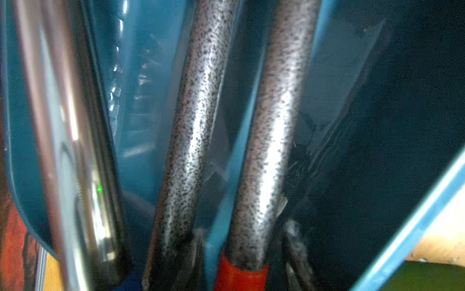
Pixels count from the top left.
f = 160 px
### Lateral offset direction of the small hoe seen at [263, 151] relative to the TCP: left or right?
right

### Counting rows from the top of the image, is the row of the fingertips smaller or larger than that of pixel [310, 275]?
smaller

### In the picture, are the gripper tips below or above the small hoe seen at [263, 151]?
below

